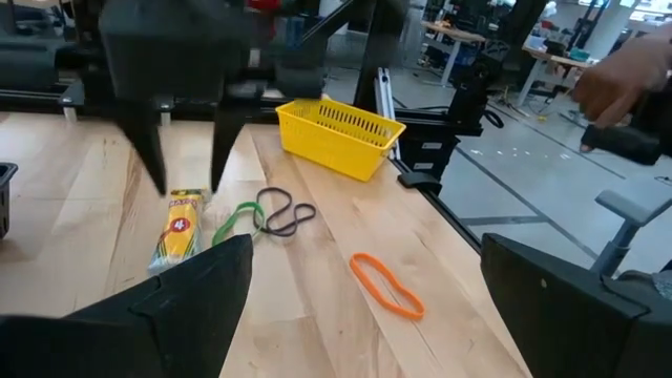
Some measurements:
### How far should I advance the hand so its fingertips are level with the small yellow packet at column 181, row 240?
12.7 cm.

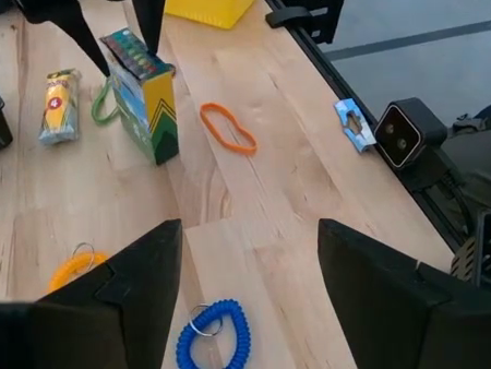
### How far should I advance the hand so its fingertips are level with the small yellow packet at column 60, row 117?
24.1 cm.

